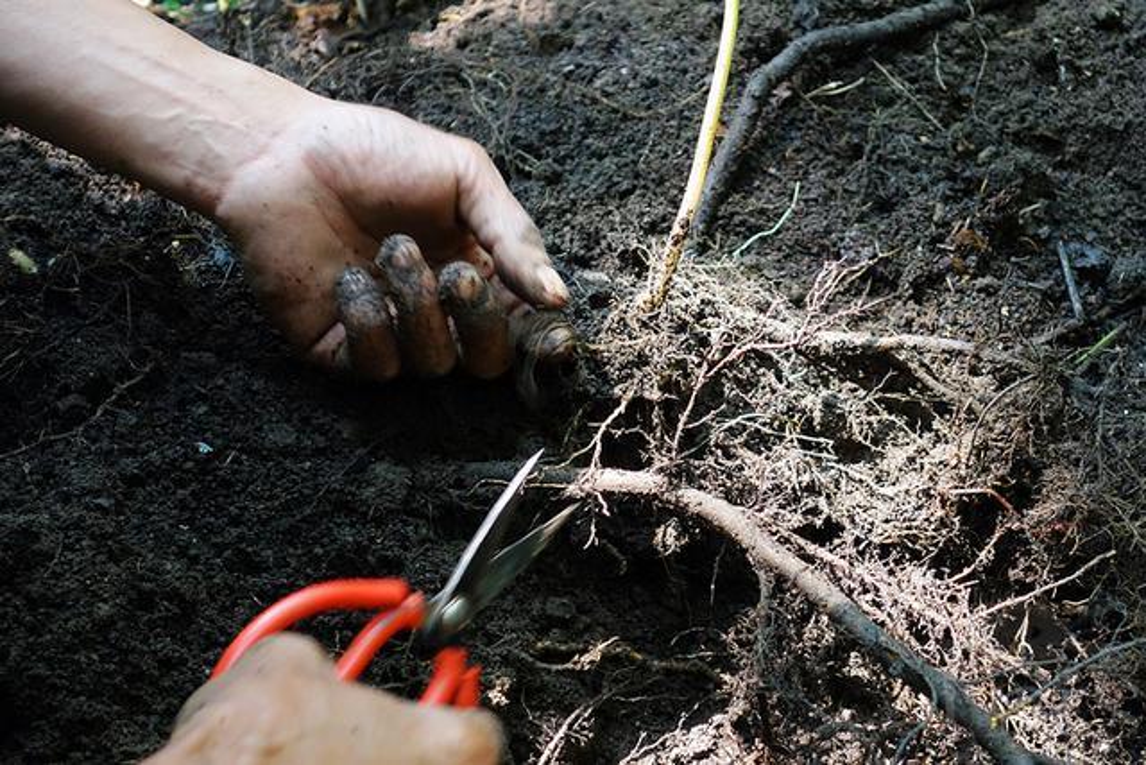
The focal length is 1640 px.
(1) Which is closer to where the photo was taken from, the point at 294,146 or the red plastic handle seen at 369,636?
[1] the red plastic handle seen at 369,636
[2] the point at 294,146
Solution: [1]
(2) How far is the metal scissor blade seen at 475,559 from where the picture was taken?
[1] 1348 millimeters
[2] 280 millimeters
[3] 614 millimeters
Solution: [3]
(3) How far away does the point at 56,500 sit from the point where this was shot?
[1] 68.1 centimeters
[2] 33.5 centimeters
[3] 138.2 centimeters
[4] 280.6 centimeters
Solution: [1]
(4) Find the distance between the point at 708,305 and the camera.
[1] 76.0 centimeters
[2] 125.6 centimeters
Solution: [1]
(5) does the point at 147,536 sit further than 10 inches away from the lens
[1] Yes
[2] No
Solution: [1]
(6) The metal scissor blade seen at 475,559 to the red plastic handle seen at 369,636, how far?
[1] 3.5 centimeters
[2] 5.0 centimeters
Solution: [2]
